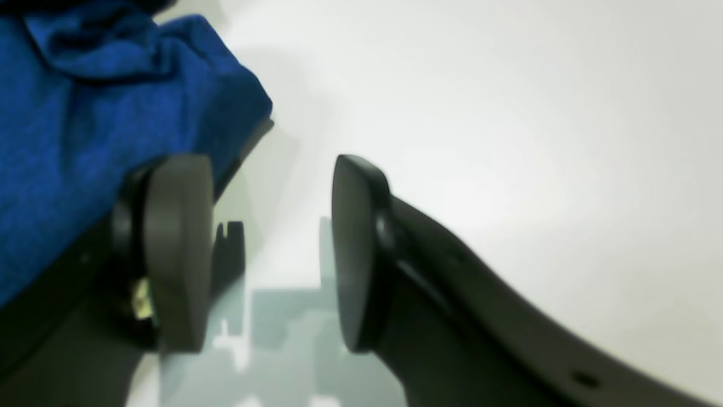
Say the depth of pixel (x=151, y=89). Around 15 centimetres
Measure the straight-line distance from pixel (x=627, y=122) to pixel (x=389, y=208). Around 12 centimetres
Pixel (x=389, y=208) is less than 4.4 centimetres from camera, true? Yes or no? No
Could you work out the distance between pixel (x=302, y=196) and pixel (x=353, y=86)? Around 5 centimetres
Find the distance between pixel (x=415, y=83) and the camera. Around 18 centimetres
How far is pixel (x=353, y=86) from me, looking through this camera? Around 18 centimetres
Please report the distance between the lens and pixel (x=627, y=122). Around 17 centimetres
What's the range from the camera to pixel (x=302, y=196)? Around 18 centimetres
